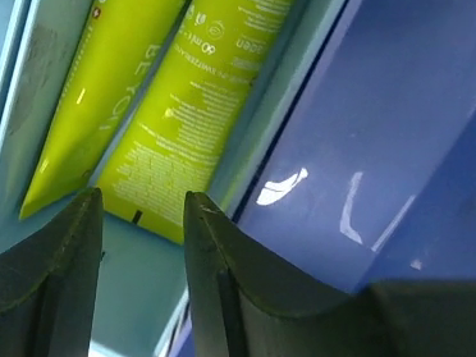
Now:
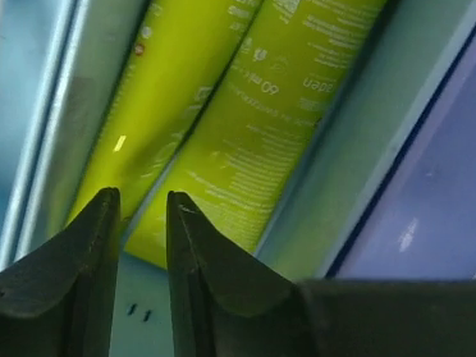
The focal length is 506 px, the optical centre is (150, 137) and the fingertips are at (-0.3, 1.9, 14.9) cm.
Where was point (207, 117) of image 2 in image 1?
[158, 75]
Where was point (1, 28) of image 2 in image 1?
out of view
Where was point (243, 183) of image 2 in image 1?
[189, 136]
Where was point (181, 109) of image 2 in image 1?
[133, 66]
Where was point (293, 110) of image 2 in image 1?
[229, 68]
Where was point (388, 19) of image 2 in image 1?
out of view
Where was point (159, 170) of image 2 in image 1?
[116, 123]
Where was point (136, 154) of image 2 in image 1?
[95, 107]
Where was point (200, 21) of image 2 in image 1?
out of view
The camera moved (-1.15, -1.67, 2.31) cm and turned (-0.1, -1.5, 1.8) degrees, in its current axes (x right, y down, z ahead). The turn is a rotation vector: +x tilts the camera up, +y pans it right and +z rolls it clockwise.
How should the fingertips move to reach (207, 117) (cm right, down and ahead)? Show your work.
Same point in image 1: (158, 75)
Lens distortion: small
Without the rotation = (158, 75) rotated by (0.1, 1.5, -1.8) degrees = (169, 74)
Shift in y = 74 − 117 = -43 px
Pixels from centre = 74 − 137 = -63 px
Depth = (focal length × move down − pixels from centre × move ahead) / shift = (506 × (-1.67) − (-63) × 2.31) / (-43) = (-845.02 − (-145.53)) / (-43) = -699.49 / (-43) = 16.3 cm
Right of the camera = (x − centre x) × depth / focal length = (207 − 150) × 16.3 / 506 = 1.8 cm
Down from the camera = (y − centre y) × depth / focal length = (117 − 137) × 16.3 / 506 = -0.6 cm
From the fingertips = (right, down, depth) − fingertips = (1.8, -0.6, 16.3) − (-0.3, 1.9, 14.9) = (2.1, -2.5, 1.4) cm
Between the fingers? no
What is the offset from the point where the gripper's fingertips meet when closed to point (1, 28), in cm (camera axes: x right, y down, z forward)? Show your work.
Same point in image 1: out of view, so can't triangulate
Depth by eye ≈ 19.0 cm
Right of the camera = (x − centre x) × depth / focal length = (1 − 150) × 19.0 / 506 = -5.6 cm
Down from the camera = (y − centre y) × depth / focal length = (28 − 137) × 19.0 / 506 = -4.1 cm
From the fingertips = (right, down, depth) − fingertips = (-5.6, -4.1, 19.0) − (-0.3, 1.9, 14.9) = (-5.3, -6.0, 4.1) cm
Between the fingers? no
